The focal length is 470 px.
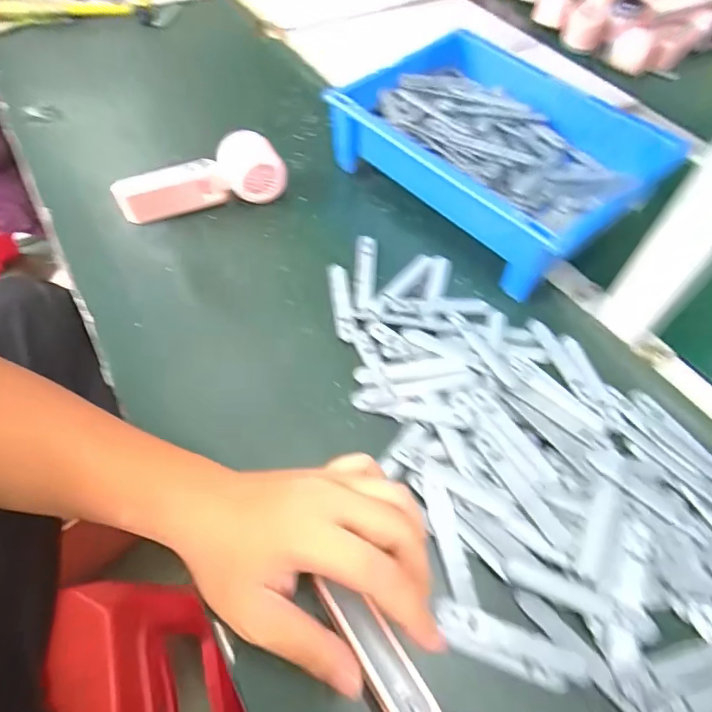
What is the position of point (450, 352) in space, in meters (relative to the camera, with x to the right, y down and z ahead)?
(0.082, -0.003, 0.412)

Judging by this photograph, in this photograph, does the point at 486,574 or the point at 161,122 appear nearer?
the point at 486,574

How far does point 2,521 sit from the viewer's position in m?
0.444

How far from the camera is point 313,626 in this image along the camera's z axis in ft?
0.820

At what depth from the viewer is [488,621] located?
0.302 meters

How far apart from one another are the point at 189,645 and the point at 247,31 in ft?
3.894

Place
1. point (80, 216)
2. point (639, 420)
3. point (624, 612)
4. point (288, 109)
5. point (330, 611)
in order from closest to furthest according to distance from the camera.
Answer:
point (330, 611) < point (624, 612) < point (639, 420) < point (80, 216) < point (288, 109)

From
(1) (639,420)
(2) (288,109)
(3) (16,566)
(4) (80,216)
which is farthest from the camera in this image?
(2) (288,109)

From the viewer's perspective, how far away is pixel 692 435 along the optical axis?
38.2 cm

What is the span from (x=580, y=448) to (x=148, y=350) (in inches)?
14.41

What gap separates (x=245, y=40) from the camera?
78.1 cm

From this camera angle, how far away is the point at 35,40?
2.334ft

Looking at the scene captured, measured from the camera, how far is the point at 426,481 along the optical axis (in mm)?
351

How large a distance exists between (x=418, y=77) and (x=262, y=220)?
241 millimetres

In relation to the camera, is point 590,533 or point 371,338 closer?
point 590,533

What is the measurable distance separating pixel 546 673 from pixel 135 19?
39.53 inches

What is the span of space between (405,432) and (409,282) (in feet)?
0.532

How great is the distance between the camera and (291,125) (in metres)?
0.614

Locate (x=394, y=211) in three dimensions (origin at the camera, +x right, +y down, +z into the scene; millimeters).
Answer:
(43, -161, 529)

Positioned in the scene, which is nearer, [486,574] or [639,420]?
[486,574]

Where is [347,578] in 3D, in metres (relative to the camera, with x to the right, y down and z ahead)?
(-0.004, 0.110, 0.234)

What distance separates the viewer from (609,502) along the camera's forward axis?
337 millimetres

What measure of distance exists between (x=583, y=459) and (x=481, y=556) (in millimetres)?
109
